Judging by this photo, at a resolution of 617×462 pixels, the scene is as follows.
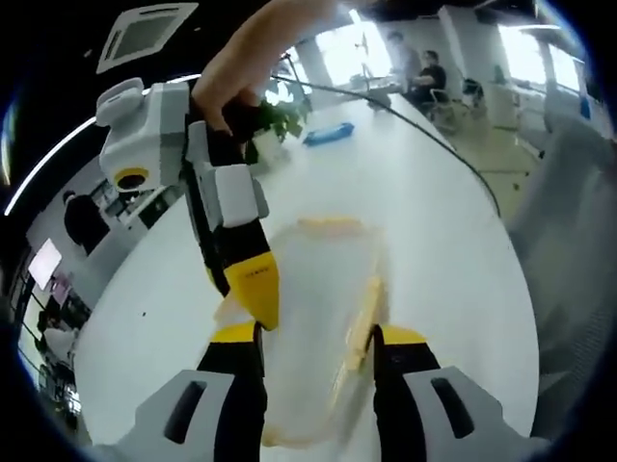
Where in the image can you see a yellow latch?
[364,310]

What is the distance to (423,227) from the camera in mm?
228

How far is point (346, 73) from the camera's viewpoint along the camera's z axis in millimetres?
2959

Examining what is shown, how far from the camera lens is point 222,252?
0.342ft

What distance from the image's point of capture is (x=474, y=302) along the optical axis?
5.32 inches

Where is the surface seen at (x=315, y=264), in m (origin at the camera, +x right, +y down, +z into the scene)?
(0.002, 0.041, 0.249)

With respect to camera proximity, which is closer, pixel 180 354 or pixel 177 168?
pixel 177 168

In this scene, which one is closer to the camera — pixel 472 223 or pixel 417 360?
pixel 417 360

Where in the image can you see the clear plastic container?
(314, 318)

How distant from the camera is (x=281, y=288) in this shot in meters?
0.238

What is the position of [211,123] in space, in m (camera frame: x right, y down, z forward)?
(-0.067, -0.071, 0.108)

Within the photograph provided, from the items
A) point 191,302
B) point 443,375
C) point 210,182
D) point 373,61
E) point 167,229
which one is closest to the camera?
point 443,375

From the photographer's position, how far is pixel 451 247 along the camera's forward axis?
19.0 centimetres

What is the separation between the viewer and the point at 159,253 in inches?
18.66

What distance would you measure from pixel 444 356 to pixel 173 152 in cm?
24.6

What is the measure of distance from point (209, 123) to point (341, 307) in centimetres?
19.5

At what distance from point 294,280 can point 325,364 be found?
0.111m

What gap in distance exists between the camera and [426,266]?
0.616 feet

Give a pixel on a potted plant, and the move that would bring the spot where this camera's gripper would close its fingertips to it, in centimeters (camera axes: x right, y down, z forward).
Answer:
[280, 111], offset (-10.8, -43.7, 44.6)

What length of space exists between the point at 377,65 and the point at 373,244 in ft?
12.065
